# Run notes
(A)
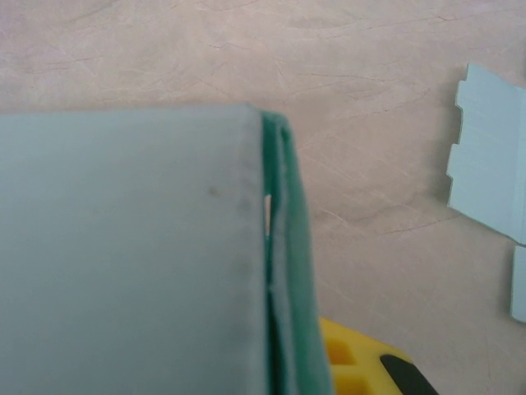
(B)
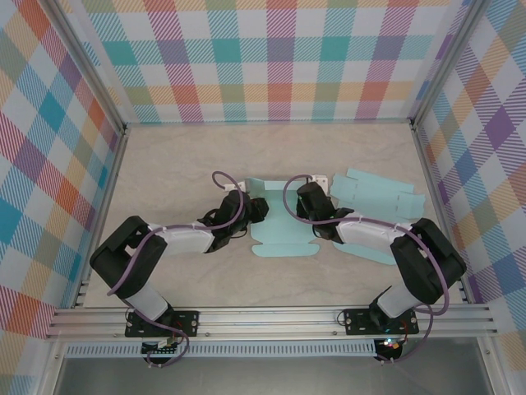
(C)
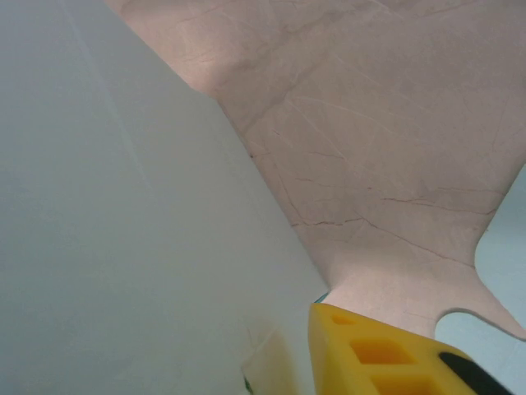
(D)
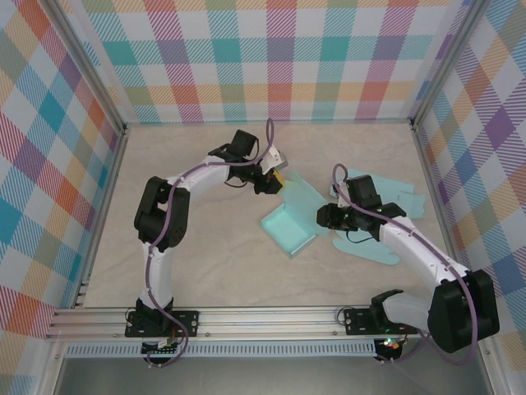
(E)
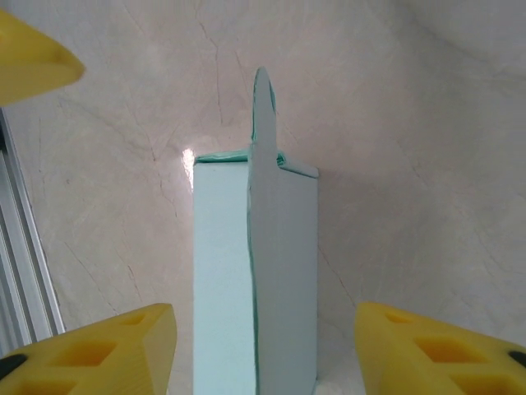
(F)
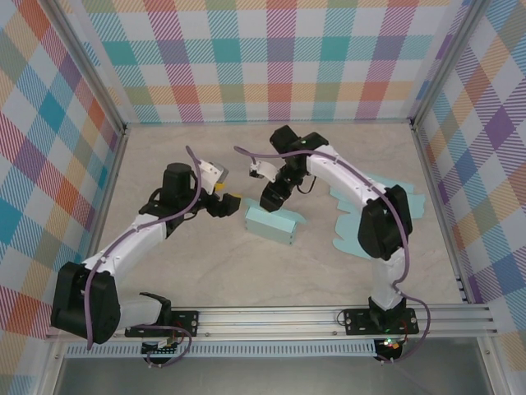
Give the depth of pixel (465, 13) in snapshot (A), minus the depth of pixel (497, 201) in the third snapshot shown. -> 6.9 centimetres
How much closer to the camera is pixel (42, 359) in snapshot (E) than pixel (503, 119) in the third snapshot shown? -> 8.8 centimetres
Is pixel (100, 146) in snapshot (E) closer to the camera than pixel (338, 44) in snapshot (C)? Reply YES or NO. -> NO
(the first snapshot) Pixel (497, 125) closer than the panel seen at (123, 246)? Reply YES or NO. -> NO
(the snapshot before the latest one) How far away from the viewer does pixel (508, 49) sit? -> 19.0 centimetres
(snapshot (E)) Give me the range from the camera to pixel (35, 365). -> 6.0 centimetres
